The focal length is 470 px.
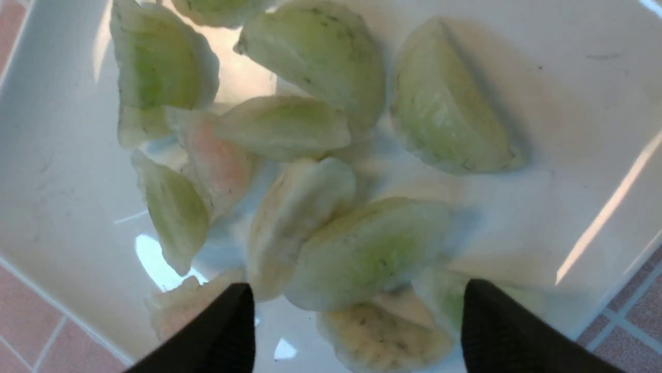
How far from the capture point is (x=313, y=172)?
0.170 meters

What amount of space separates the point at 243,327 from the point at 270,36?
3.92 inches

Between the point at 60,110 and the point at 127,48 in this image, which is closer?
the point at 127,48

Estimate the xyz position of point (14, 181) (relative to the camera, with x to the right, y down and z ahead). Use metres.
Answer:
(-0.148, -0.006, 0.214)

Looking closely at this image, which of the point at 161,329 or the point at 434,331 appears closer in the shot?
the point at 434,331

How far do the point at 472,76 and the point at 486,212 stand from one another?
0.050 metres

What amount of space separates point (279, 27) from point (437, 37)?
0.054 metres

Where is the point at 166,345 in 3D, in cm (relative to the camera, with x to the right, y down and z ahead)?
(-3.1, 2.7, 8.5)

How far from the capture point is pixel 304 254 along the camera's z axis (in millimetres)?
180

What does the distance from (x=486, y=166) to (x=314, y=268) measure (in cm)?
7.3

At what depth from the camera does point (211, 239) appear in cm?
19.9

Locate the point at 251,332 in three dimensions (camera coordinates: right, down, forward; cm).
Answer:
(-2.1, 3.3, 11.2)

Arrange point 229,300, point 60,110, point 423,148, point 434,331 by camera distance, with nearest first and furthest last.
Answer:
1. point 229,300
2. point 423,148
3. point 434,331
4. point 60,110

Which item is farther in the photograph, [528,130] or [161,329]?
[161,329]

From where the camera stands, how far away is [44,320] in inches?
9.46

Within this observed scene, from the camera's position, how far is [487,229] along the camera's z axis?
0.576 ft

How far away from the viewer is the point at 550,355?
0.080 m

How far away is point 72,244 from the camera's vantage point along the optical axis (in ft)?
0.718

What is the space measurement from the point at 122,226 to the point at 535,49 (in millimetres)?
184

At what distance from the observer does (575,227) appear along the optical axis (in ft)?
0.546

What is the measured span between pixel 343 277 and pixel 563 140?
9.2 cm

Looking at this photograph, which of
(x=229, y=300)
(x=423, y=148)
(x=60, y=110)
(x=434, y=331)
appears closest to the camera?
(x=229, y=300)

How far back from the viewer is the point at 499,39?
0.163m
